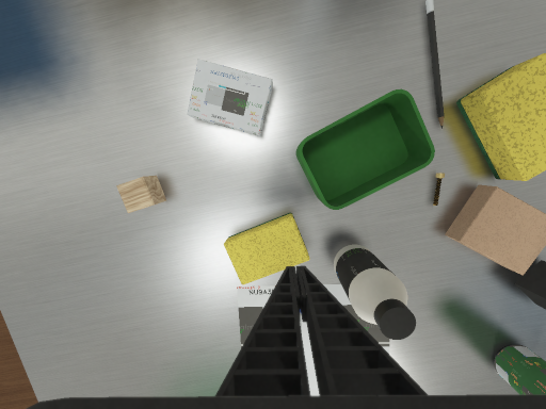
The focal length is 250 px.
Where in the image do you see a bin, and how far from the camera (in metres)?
[366, 150], 0.305 metres

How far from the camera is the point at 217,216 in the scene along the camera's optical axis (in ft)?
1.076

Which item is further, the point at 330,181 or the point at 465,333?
the point at 465,333

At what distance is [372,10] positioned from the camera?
0.283 meters

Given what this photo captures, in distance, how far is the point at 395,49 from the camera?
0.948 ft

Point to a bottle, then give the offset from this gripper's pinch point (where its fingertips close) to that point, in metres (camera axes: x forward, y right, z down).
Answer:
(374, 292), offset (0.075, 0.080, 0.037)

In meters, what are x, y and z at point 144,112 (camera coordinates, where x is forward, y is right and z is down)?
(0.310, -0.160, -0.115)

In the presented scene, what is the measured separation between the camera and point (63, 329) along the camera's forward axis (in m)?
0.362

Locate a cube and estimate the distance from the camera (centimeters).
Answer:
[141, 193], 29.1 centimeters

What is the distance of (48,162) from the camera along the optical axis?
0.324 m

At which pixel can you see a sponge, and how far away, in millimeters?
[267, 248], 304 millimeters

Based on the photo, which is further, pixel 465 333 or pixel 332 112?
pixel 465 333

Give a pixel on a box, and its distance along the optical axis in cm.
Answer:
(229, 97), 28.1 cm

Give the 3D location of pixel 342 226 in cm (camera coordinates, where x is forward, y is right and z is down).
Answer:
(32.4, 9.1, 2.9)

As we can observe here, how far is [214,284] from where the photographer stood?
343 millimetres

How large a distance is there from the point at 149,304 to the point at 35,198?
20.7 centimetres

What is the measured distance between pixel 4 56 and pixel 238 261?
0.381 meters

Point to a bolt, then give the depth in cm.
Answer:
(437, 187), 30.6 cm

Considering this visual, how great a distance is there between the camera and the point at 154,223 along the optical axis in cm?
33.2

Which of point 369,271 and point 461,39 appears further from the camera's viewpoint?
point 461,39

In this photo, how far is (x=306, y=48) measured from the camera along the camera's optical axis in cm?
29.2

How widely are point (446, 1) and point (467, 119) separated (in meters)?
0.134

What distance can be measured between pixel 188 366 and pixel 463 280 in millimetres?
404
